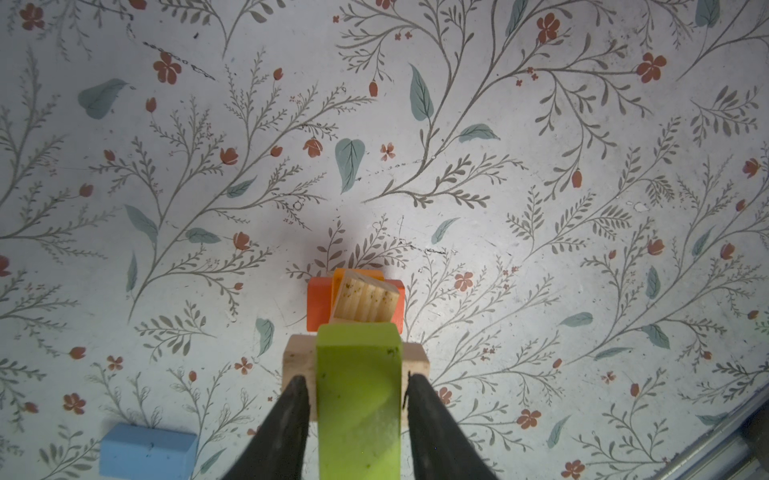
- To put the light blue block located at x=147, y=453 on the opposite side of the plain tan block located at x=296, y=358 in the camera's view, should it be moved right or left?
- right
- Which way does the grooved tan block located at x=365, y=301 slide in the picture if it's pulled away from the light blue block located at x=147, y=453, right or left?
- right
- Suppose you skip the light blue block located at x=147, y=453 except when it is farther from the camera than the plain tan block located at x=296, y=358. Do you skip the light blue block located at x=147, y=453?
- no
- Scanning this photo from bottom to top, which do you reach first, the light blue block located at x=147, y=453 or the grooved tan block located at x=365, y=301?
- the light blue block
- In pixel coordinates where y counts downward from the top row, which of the grooved tan block located at x=365, y=301 or the green block located at x=357, y=395 has the smaller y value?
- the grooved tan block
